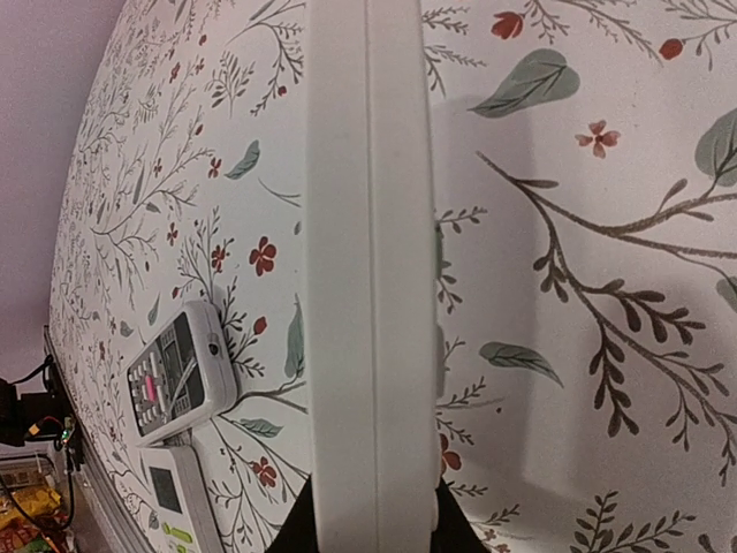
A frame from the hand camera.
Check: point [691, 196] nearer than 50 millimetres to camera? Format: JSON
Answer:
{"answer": false}
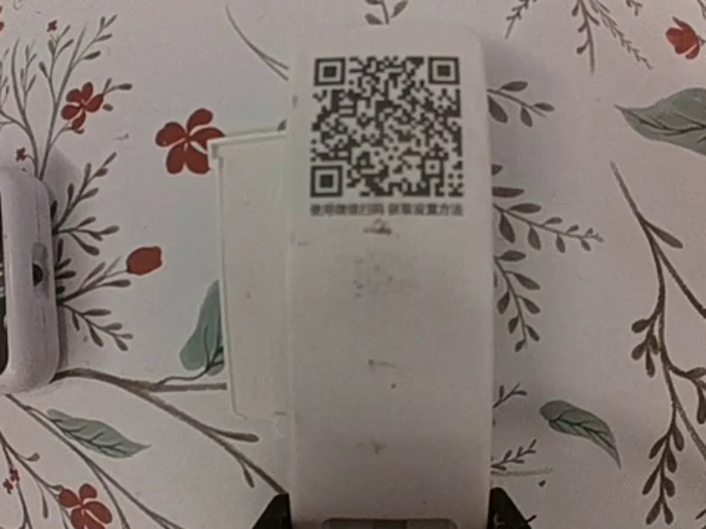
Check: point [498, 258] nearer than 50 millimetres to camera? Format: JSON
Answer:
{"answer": false}
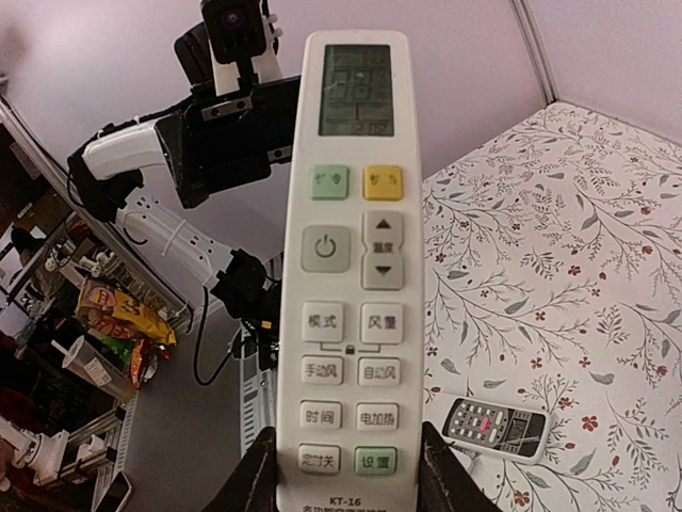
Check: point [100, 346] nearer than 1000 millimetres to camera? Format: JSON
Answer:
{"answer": true}
